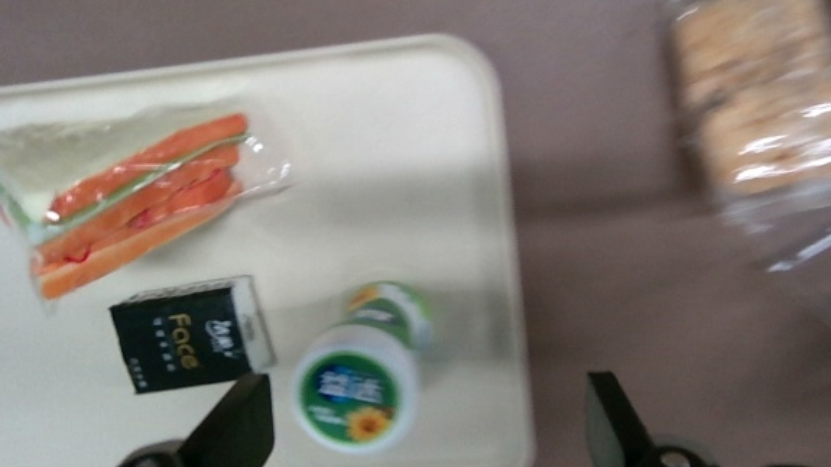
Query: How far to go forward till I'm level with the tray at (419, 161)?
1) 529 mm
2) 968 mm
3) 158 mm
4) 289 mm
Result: 3) 158 mm
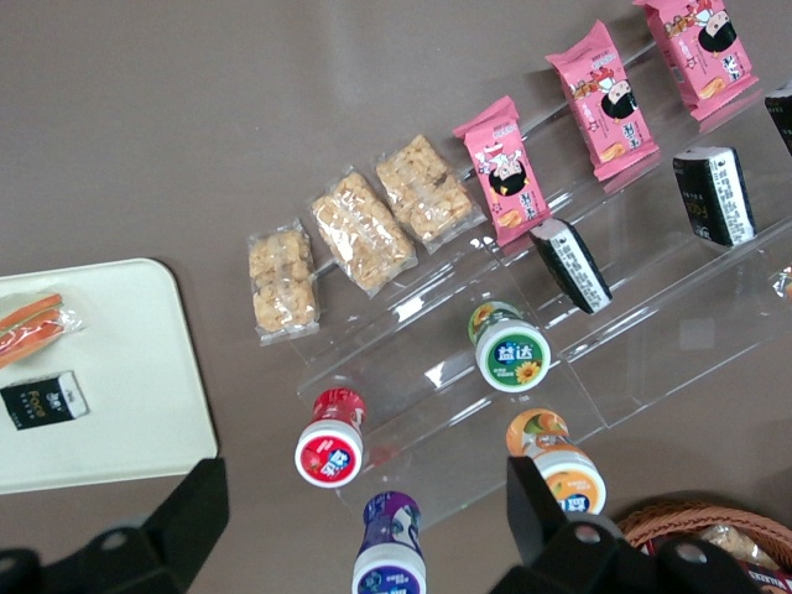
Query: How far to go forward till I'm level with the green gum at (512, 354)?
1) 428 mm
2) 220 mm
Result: 2) 220 mm
